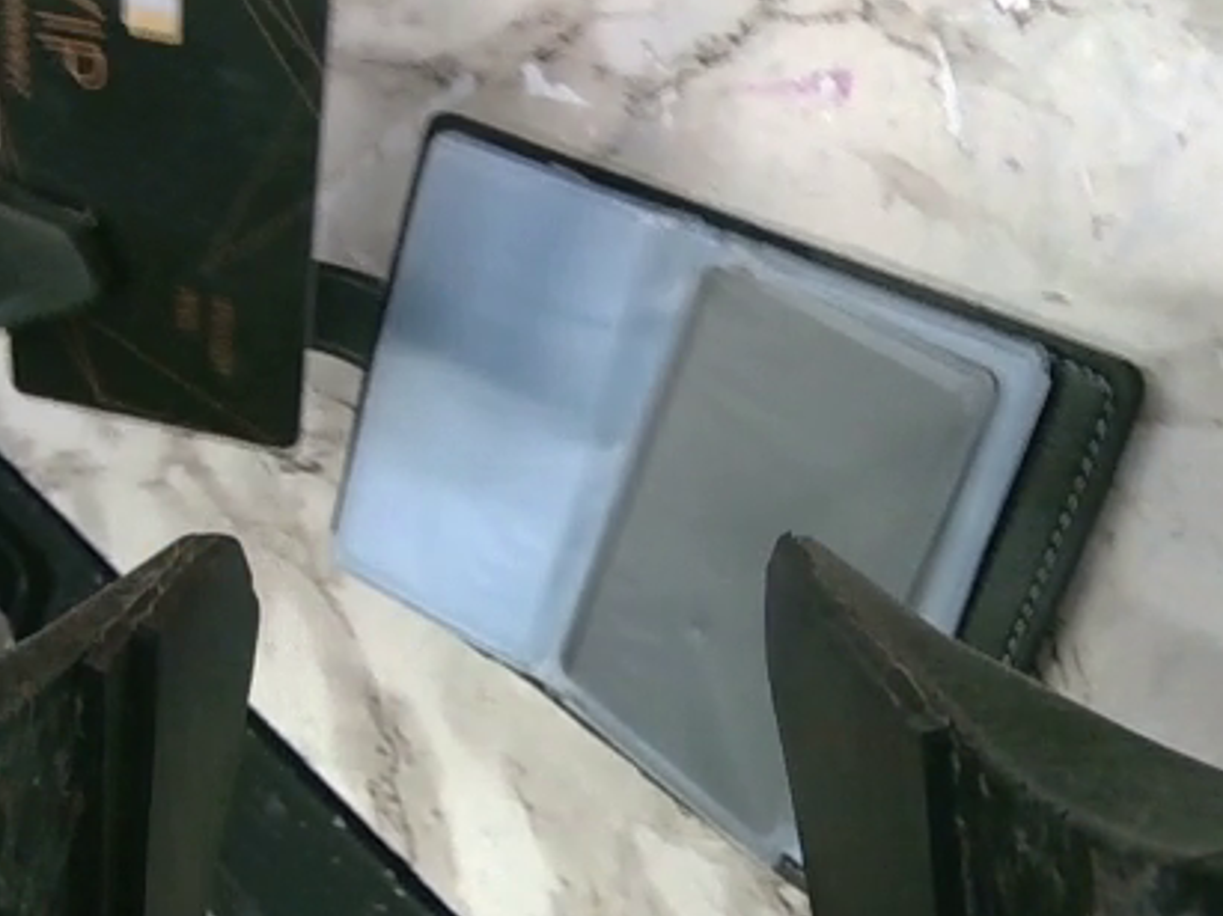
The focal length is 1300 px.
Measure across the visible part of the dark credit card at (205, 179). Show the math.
Physical size ≈ 5.0 cm
Edge pixels: (16, 168), (316, 186)
Size in pixels = √((316 - 16)² + (186 - 168)²) = 301 px
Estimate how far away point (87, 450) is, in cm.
39.1
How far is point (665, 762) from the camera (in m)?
0.235
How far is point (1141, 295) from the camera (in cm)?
18.6
